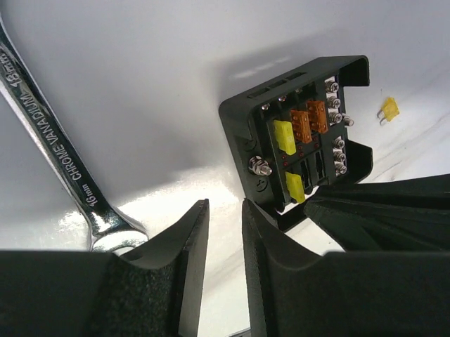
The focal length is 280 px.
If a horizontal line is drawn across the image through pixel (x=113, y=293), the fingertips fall above it.
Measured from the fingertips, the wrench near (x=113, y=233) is 5.9 centimetres away.
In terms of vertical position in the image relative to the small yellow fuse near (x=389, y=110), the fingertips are further down.
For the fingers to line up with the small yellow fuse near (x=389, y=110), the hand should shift 14.8 centimetres to the right.
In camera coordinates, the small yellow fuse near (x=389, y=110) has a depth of 23.5 centimetres.
